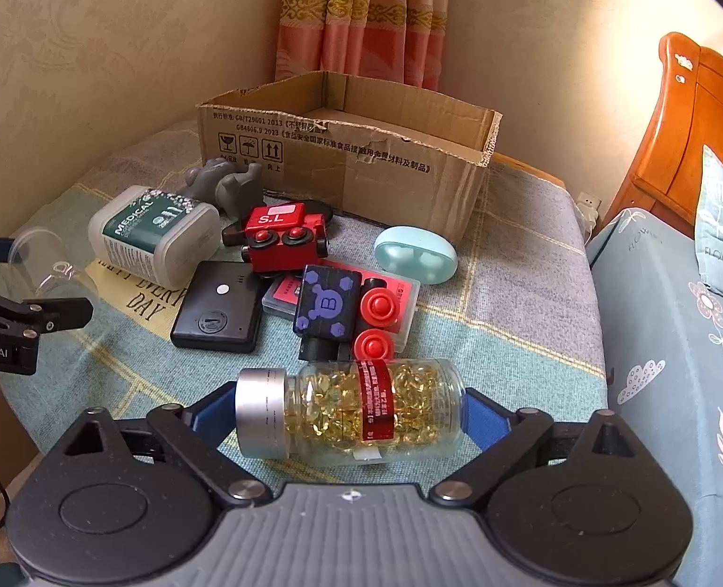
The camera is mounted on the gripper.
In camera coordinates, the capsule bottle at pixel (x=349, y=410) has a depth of 117 mm.
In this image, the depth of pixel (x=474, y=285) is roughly 248 mm.
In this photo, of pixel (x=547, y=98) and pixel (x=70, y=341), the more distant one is pixel (x=547, y=98).
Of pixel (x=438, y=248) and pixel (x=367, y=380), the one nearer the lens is pixel (x=367, y=380).
